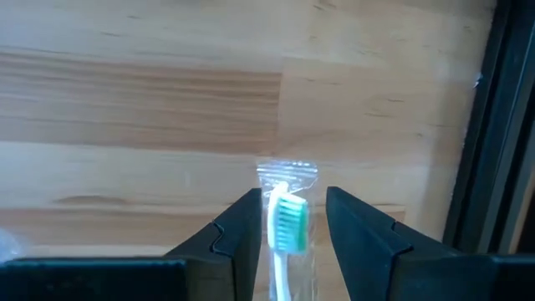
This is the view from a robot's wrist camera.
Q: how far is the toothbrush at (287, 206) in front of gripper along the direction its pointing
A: 0.9 cm.
